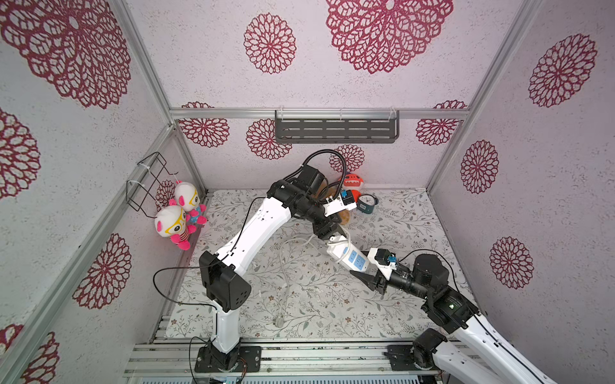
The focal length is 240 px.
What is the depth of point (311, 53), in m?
0.801
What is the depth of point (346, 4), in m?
0.705
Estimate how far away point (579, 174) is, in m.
0.593
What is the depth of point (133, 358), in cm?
76.9
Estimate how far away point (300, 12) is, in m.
0.721
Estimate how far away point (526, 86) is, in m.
0.735
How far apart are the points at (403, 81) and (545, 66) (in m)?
0.383
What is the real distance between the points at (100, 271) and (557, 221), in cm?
125.2
